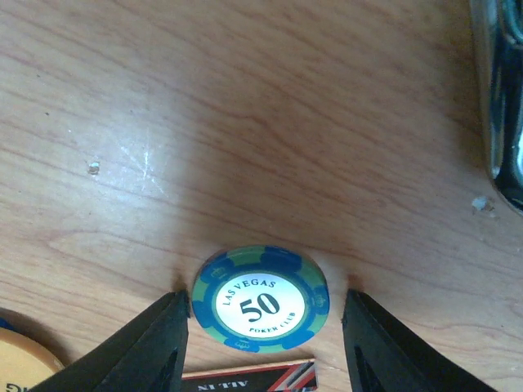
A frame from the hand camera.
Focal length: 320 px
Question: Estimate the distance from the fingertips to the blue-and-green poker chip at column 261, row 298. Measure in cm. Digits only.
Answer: 0.9

